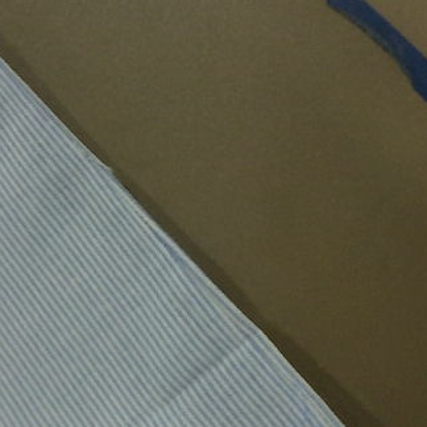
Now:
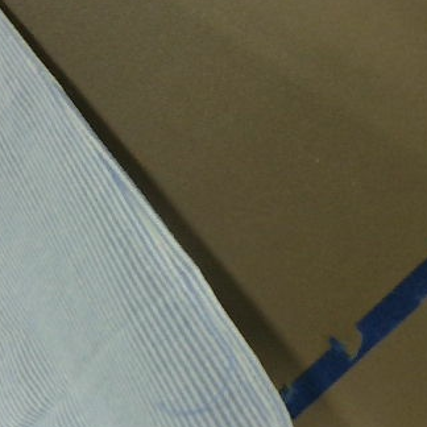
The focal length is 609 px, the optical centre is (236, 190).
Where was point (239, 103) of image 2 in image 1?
[234, 293]
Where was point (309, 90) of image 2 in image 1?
[313, 286]
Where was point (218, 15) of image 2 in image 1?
[216, 193]
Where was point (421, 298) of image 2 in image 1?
out of view
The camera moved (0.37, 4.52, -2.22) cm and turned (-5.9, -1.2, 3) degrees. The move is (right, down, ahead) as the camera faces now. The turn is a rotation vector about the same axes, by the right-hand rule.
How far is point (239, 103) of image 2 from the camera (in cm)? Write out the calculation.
Same point in image 1: (234, 293)
Lens distortion: small
With the camera's turn undone = (234, 293) rotated by (5.9, 1.2, -3) degrees = (250, 229)
Shift in y = 229 − 103 = 126 px
Pixels from centre = 229 − 190 = 39 px
Depth = (focal length × move down − pixels from centre × move ahead) ÷ shift = (609 × 4.52 − 39 × (-2.22)) ÷ 126 = (2752.68 − (-86.58)) ÷ 126 = 2839.26 ÷ 126 = 22.5 cm
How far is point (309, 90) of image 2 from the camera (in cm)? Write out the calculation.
Same point in image 1: (313, 286)
Lens distortion: small
With the camera's turn undone = (313, 286) rotated by (5.9, 1.2, -3) degrees = (328, 218)
Shift in y = 218 − 90 = 128 px
Pixels from centre = 218 − 190 = 28 px
Depth = (focal length × move down − pixels from centre × move ahead) ÷ shift = (609 × 4.52 − 28 × (-2.22)) ÷ 128 = (2752.68 − (-62.16)) ÷ 128 = 2814.84 ÷ 128 = 22.0 cm
